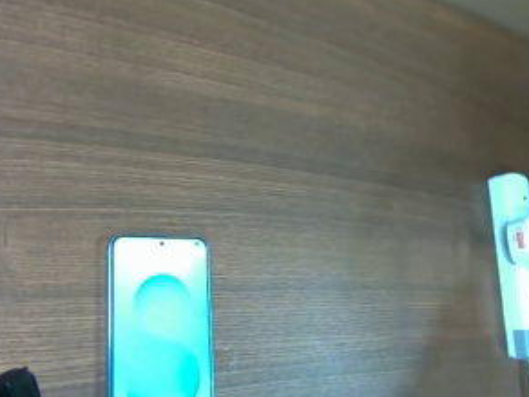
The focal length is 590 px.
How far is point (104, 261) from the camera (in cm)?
38.0
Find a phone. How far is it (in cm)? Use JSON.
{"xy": [160, 358], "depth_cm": 38.3}
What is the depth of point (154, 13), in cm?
44.5
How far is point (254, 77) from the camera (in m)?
0.49
